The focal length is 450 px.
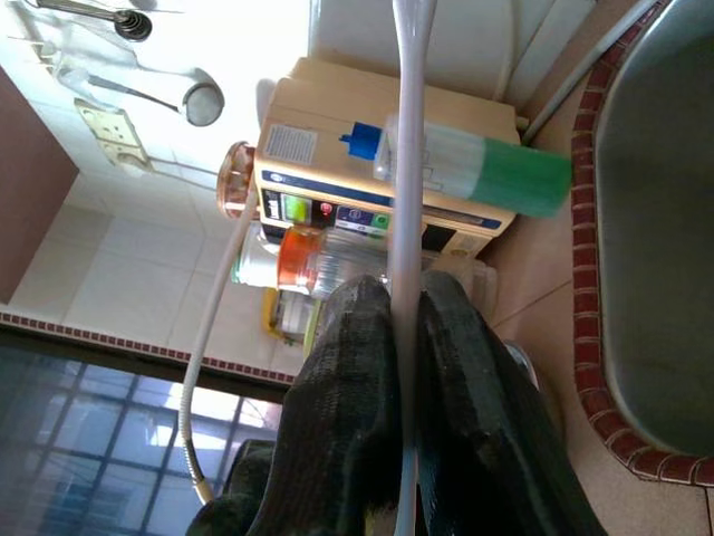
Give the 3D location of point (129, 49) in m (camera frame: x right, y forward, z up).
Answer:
(-0.298, 0.578, 0.278)

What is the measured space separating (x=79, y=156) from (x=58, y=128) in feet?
0.239

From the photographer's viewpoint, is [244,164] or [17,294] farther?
[17,294]

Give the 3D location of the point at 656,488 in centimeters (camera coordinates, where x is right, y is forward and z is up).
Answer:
(15.3, 23.0, -11.6)

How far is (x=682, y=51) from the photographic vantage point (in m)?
0.336

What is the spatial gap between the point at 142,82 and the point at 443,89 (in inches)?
16.21

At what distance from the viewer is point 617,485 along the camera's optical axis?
257mm

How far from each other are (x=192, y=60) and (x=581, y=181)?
1.601ft

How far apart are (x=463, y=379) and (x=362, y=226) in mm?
452

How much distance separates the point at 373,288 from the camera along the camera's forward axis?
0.084 meters

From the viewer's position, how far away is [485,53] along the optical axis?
0.477 meters

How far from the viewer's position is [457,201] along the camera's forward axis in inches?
16.88

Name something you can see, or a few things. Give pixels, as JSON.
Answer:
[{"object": "thin white utensil handle", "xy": [408, 122]}]

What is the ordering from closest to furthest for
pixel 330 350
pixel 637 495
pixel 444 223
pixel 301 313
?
pixel 330 350 → pixel 637 495 → pixel 444 223 → pixel 301 313

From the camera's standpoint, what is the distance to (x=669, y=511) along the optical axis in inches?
8.64

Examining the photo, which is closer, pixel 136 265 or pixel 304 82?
pixel 304 82

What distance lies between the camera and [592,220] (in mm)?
357

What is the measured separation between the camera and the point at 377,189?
1.432 feet
